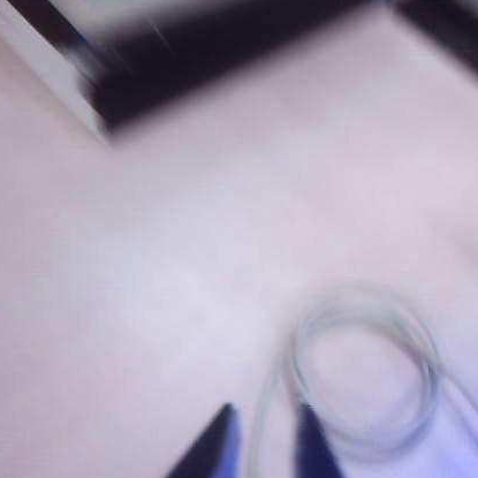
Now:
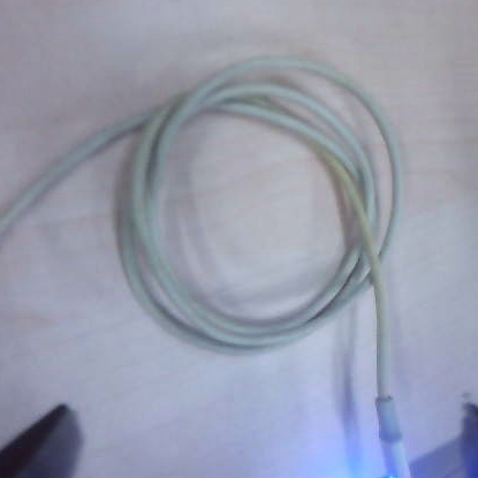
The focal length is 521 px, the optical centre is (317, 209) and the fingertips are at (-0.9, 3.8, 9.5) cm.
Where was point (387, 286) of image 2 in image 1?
[454, 369]
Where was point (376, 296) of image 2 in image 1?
[451, 379]
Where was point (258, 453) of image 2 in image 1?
out of view
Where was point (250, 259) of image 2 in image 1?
[372, 401]
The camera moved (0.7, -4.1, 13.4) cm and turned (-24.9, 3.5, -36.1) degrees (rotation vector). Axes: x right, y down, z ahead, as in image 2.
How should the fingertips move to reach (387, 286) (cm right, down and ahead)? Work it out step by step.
Match in image 1: (454, 369)
Lens distortion: small
Without the rotation = (454, 369) rotated by (24.9, -3.5, 36.1) degrees = (370, 188)
Parallax in y = 188 − 286 = -98 px
Pixels from centre = 188 − 209 = -21 px
Depth = (focal length × move down − pixels from centre × move ahead) / parallax = (521 × (-4.1) − (-21) × 13.4) / (-98) = (-2136.1 − (-281.4)) / (-98) = -1854.7 / (-98) = 18.9 cm
Right of the camera = (x − centre x) × depth / focal length = (387 − 317) × 18.9 / 521 = 2.5 cm
Down from the camera = (y − centre y) × depth / focal length = (286 − 209) × 18.9 / 521 = 2.8 cm
Offset = (right, down, depth) − fingertips = (2.5, 2.8, 18.9) − (-0.9, 3.8, 9.5) = (3.4, -1.0, 9.4) cm
Would the fingertips close on that exact spot? no
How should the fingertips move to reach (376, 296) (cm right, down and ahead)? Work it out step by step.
Match in image 1: (451, 379)
Lens distortion: small
Without the rotation = (451, 379) rotated by (24.9, -3.5, 36.1) degrees = (362, 193)
Parallax in y = 193 − 296 = -103 px
Pixels from centre = 193 − 209 = -16 px
Depth = (focal length × move down − pixels from centre × move ahead) / parallax = (521 × (-4.1) − (-16) × 13.4) / (-103) = (-2136.1 − (-214.4)) / (-103) = -1921.7 / (-103) = 18.7 cm
Right of the camera = (x − centre x) × depth / focal length = (376 − 317) × 18.7 / 521 = 2.1 cm
Down from the camera = (y − centre y) × depth / focal length = (296 − 209) × 18.7 / 521 = 3.1 cm
Offset = (right, down, depth) − fingertips = (2.1, 3.1, 18.7) − (-0.9, 3.8, 9.5) = (3.0, -0.7, 9.2) cm
Would the fingertips close on that exact spot? no
